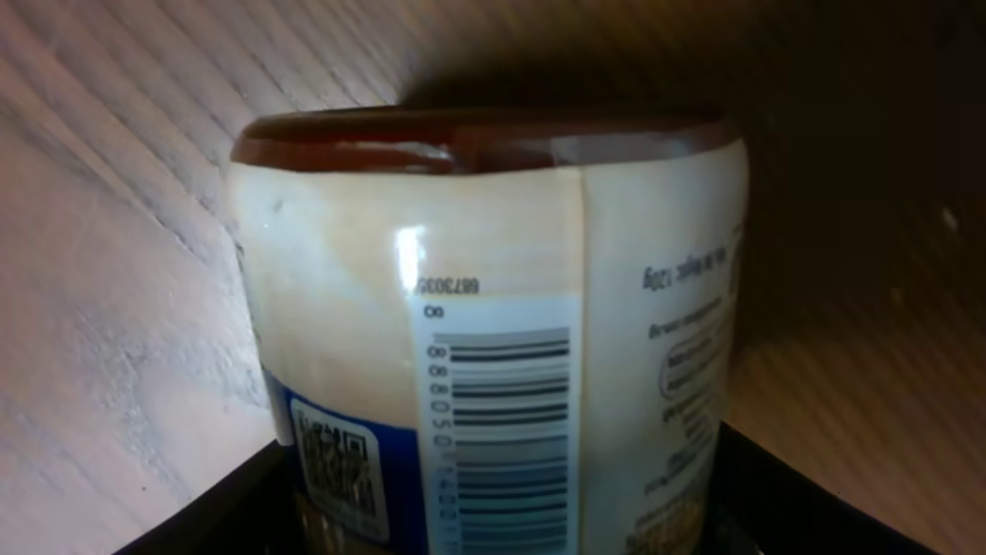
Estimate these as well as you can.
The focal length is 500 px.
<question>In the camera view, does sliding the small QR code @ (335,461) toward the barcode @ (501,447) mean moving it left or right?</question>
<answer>right</answer>
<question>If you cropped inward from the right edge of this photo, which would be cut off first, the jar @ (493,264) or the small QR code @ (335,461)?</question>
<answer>the jar</answer>
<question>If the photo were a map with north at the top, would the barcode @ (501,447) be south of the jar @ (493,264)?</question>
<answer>yes</answer>
